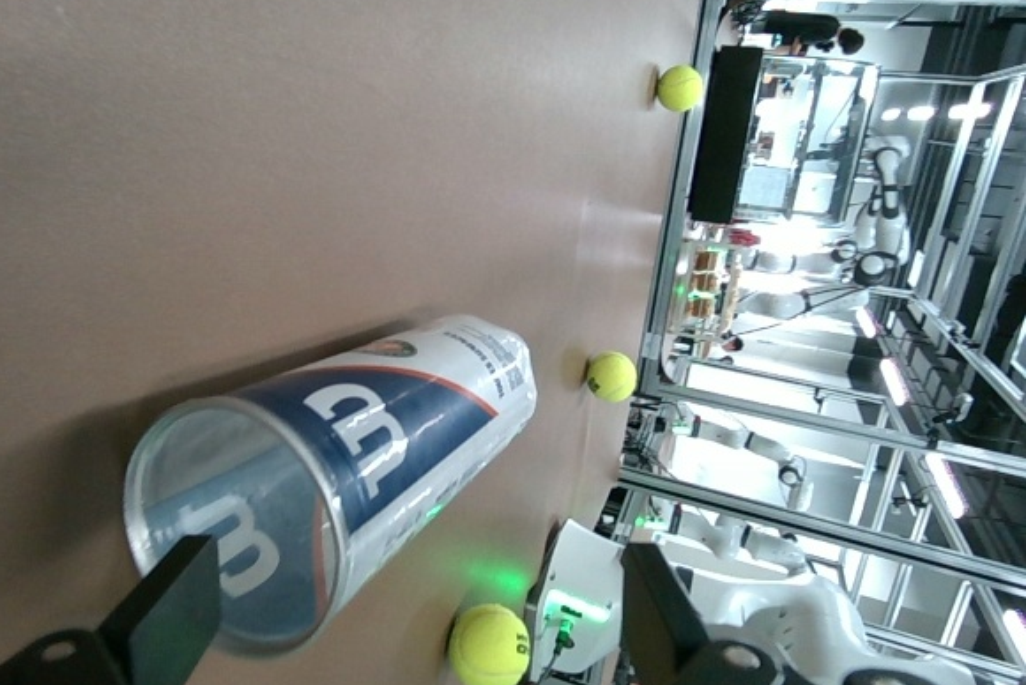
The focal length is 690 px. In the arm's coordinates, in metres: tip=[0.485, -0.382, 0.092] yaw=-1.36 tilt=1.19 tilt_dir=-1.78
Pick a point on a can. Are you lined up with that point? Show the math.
Can: pixel (312, 468)
Going straight down, the gripper lands at: (123, 478)
Gap right in the image ≈ 0.016 m
Gap up in the image ≈ 0.009 m
Image right, in the arm's axes = (cos(yaw), sin(yaw)) = (cos(-1.36), sin(-1.36)) = (0.209, -0.978)
Image up, in the arm's axes = (-sin(yaw), cos(yaw)) = (0.978, 0.209)
Move = gap right × image right + gap up × image up = 0.016 × (0.209, -0.978) + 0.009 × (0.978, 0.209) = (0.012, -0.014) m
Target = tip + move = (0.485, -0.382) + (0.012, -0.014) = (0.497, -0.396) m
Length of the move = √(0.012² + (-0.014)²) = 0.018 m
Lined up (within 0.02 m)? 0.018 < 0.02, so yes
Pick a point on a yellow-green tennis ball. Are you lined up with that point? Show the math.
Yellow-green tennis ball: pixel (489, 645)
Going straight down, the gripper lands at: (123, 478)
Gap right in the image ≈ 0.231 m
Gap up in the image ≈ -0.339 m
Image right, in the arm's axes = (cos(yaw), sin(yaw)) = (cos(-1.36), sin(-1.36)) = (0.209, -0.978)
Image up, in the arm's axes = (-sin(yaw), cos(yaw)) = (0.978, 0.209)
Move = gap right × image right + gap up × image up = 0.231 × (0.209, -0.978) + (-0.339) × (0.978, 0.209) = (-0.283, -0.297) m
Target = tip + move = (0.485, -0.382) + (-0.283, -0.297) = (0.202, -0.679) m
Length of the move = √((-0.283)² + (-0.297)²) = 0.410 m
Lined up (within 0.02 m)? 0.410 ≥ 0.02, so no
